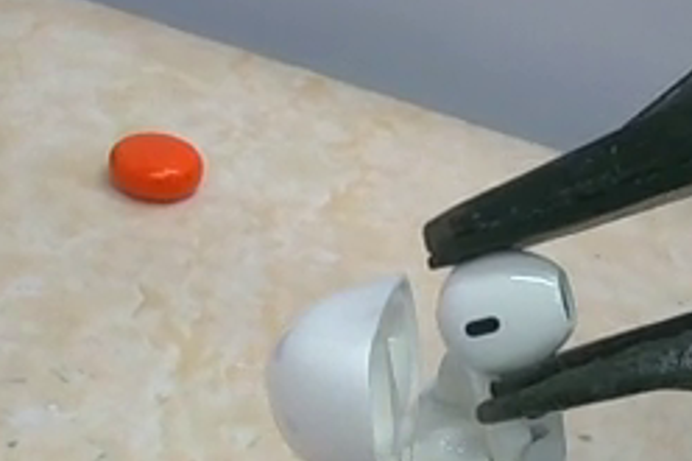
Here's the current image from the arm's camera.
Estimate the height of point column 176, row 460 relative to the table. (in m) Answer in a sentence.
It's 0.000 meters up.
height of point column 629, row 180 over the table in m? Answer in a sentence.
Its height is 0.271 meters.
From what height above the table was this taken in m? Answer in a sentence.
The camera is at 0.325 meters.
